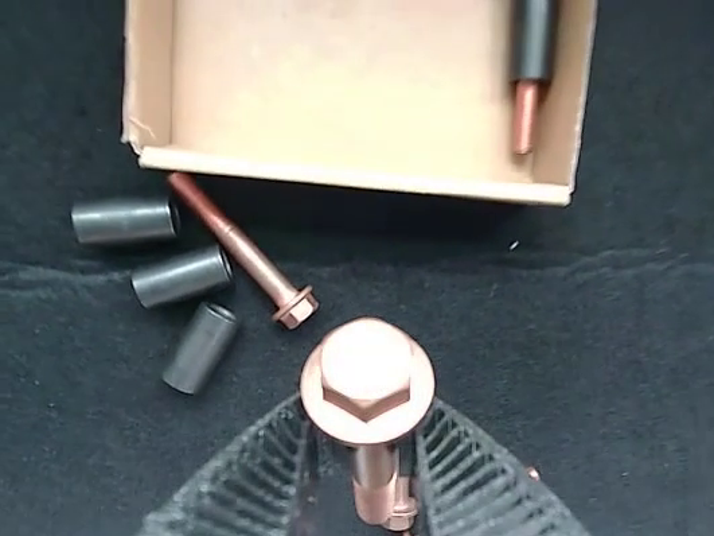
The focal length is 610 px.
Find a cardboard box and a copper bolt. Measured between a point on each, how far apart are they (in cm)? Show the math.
Cardboard box: at (338, 81), depth ≈ 23.0 cm
Copper bolt: at (366, 379), depth ≈ 9.9 cm
Offset across the image ≈ 10.0 cm
Depth offset = 23.0 − 9.9 = 13.1 cm
Straight-line distance = √(offset across the image² + depth offset²) = √(10.0² + 13.1²) = 16.5 cm
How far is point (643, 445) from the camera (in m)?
0.276
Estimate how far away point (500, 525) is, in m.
0.090
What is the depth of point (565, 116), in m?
0.216
